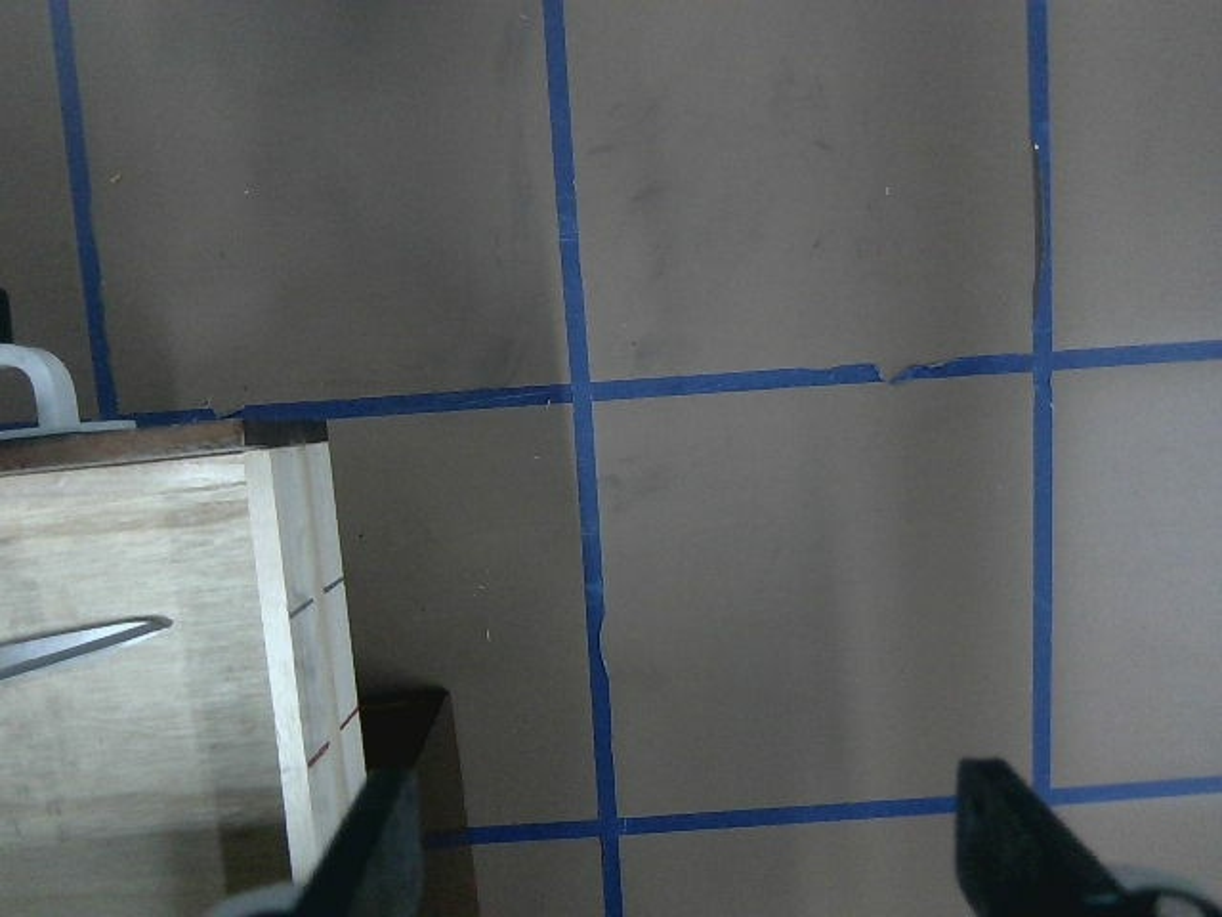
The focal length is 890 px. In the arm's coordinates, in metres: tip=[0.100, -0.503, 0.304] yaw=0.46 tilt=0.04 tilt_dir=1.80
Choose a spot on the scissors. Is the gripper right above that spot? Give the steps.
Scissors: pixel (27, 654)
Spot straight below the gripper: (637, 533)
Offset right in the image ≈ -0.246 m
Offset up in the image ≈ -0.026 m
Image right, in the arm's axes = (cos(yaw), sin(yaw)) = (cos(0.46), sin(0.46)) = (0.896, 0.444)
Image up, in the arm's axes = (-sin(yaw), cos(yaw)) = (-0.444, 0.896)
Move = offset right × image right + offset up × image up = -0.246 × (0.896, 0.444) + (-0.026) × (-0.444, 0.896) = (-0.209, -0.133) m
Target = tip + move = (0.100, -0.503) + (-0.209, -0.133) = (-0.109, -0.636) m
Length of the move = √((-0.209)² + (-0.133)²) = 0.248 m
Lined up (within 0.02 m)? 0.248 ≥ 0.02, so no
